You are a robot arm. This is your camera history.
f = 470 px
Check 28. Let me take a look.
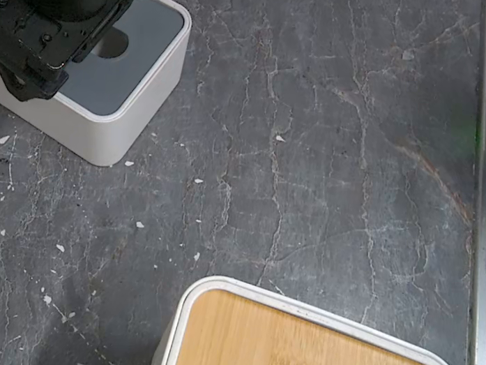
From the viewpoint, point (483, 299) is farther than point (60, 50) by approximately 141 millimeters.
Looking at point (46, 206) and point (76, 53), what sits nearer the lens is point (76, 53).
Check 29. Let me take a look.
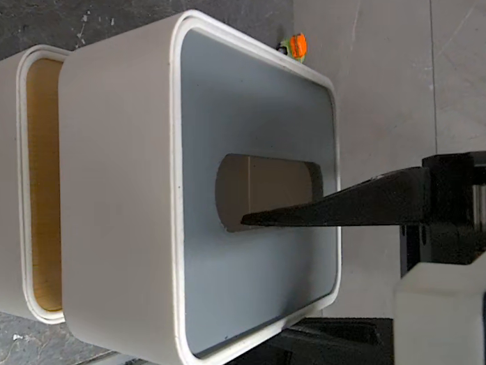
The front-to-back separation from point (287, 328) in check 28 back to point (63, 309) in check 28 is 84 millimeters.
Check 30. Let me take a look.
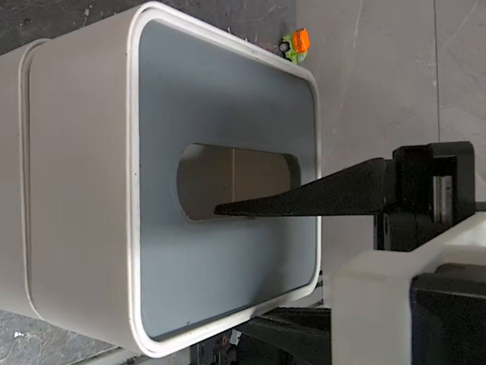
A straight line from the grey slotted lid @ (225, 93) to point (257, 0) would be 510 millimeters long.
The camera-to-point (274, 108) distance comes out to 262 millimeters.
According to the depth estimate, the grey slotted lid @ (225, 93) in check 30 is 217 millimeters from the camera.
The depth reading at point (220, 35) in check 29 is 185 millimeters.
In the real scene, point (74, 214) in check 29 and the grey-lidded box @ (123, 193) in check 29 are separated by 27 millimeters, point to point.
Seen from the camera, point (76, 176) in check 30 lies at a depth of 167 millimeters.
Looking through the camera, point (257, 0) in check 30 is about 688 millimeters away.
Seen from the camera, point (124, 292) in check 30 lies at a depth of 156 millimeters.
